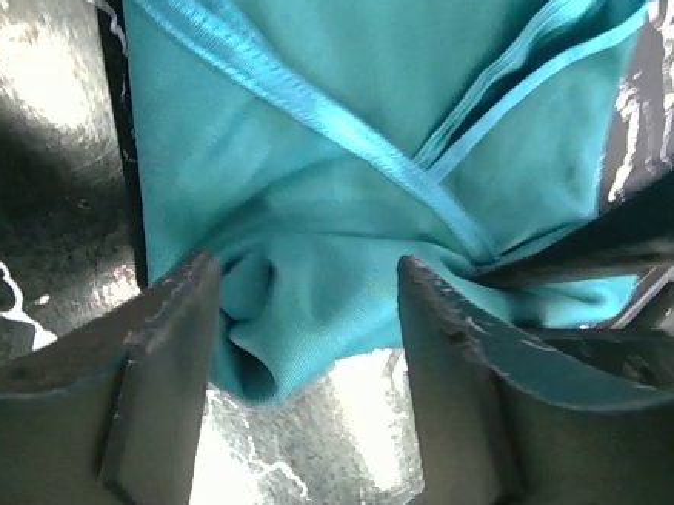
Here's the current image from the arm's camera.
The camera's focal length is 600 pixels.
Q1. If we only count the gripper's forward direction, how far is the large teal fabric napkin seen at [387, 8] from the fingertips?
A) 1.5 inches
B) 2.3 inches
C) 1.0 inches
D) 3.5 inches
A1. D

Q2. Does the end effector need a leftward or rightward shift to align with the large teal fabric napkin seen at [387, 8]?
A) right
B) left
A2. A

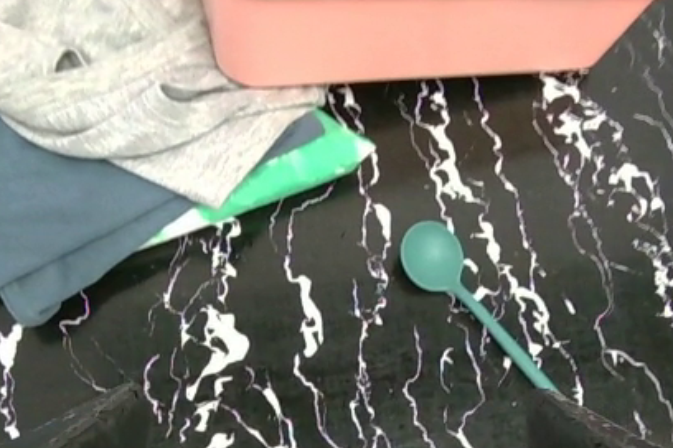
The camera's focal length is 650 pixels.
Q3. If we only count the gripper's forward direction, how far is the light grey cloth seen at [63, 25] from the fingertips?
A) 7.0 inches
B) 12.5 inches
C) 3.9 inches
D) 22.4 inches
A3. B

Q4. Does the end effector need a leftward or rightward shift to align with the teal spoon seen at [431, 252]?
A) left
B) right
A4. B

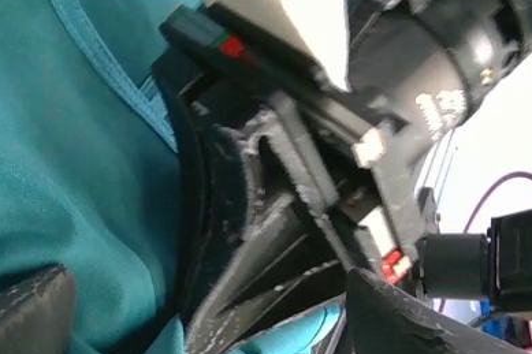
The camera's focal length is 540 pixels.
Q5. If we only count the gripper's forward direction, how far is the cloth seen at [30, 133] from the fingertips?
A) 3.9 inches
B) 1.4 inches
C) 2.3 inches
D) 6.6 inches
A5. B

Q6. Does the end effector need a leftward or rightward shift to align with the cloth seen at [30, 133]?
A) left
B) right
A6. A

